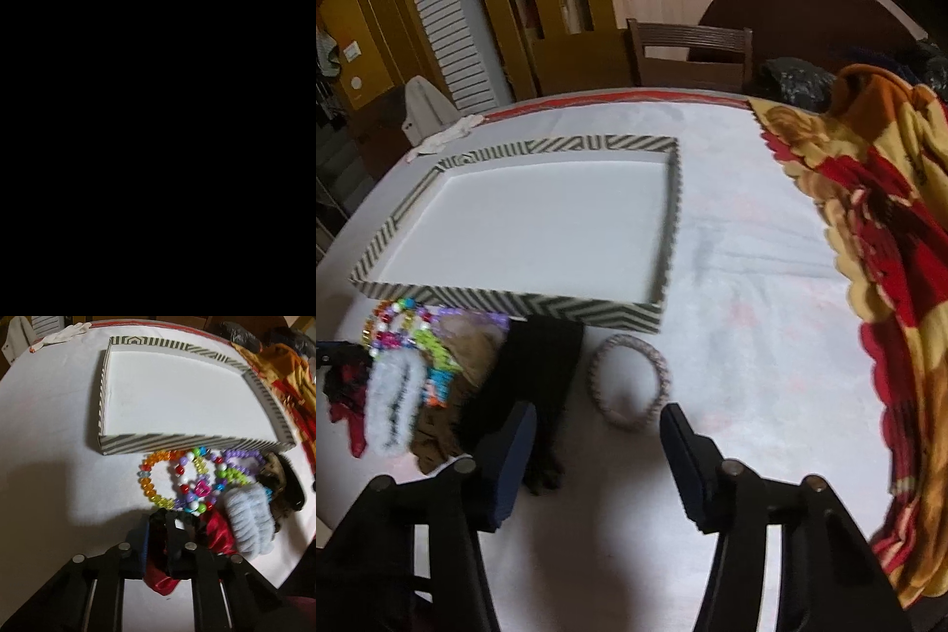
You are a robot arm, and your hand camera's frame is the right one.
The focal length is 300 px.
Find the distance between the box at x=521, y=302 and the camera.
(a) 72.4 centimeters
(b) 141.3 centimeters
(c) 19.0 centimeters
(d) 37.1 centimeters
c

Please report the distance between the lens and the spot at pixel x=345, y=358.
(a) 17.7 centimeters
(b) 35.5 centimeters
a

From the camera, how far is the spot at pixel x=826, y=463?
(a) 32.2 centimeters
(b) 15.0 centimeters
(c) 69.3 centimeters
b

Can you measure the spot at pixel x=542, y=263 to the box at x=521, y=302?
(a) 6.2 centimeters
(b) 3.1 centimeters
a

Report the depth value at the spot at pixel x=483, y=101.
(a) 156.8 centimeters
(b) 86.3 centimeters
b

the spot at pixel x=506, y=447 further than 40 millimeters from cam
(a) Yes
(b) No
a

